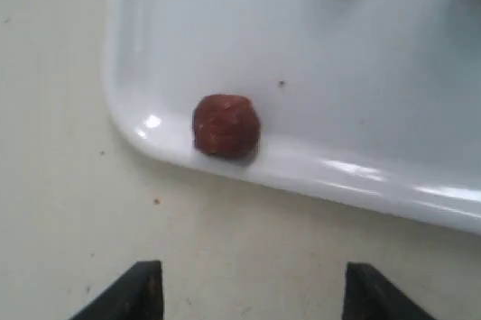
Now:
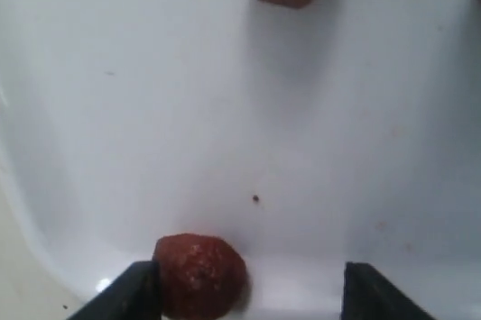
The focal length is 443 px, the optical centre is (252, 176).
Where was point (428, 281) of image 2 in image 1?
[384, 174]
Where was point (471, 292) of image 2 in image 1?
[412, 187]
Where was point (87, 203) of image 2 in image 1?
[157, 66]
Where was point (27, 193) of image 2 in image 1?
[118, 44]
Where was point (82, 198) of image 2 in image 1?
[154, 61]
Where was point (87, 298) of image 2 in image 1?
[131, 141]
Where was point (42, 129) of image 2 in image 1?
[145, 0]
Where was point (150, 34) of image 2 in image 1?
out of view
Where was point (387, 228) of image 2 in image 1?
[366, 128]
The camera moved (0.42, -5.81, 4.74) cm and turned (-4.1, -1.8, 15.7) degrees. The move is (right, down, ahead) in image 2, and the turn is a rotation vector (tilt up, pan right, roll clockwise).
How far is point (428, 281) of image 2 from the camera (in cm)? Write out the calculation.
Same point in image 1: (384, 174)
Lens distortion: small
Without the rotation = (384, 174) rotated by (4.1, 1.8, -15.7) degrees = (390, 104)
Shift in y = 104 - 281 = -177 px
Pixels from centre = 104 - 176 = -72 px
Depth = (focal length * move down - pixels from centre * move ahead) / shift = (443 * (-5.81) - (-72) * 4.74) / (-177) = (-2573.83 - (-341.28)) / (-177) = -2232.55 / (-177) = 12.6 cm
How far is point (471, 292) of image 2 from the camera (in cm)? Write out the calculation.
Same point in image 1: (412, 187)
Lens distortion: small
Without the rotation = (412, 187) rotated by (4.1, 1.8, -15.7) degrees = (421, 109)
Shift in y = 109 - 292 = -183 px
Pixels from centre = 109 - 176 = -67 px
Depth = (focal length * move down - pixels from centre * move ahead) / shift = (443 * (-5.81) - (-67) * 4.74) / (-183) = (-2573.83 - (-317.58)) / (-183) = -2256.25 / (-183) = 12.3 cm
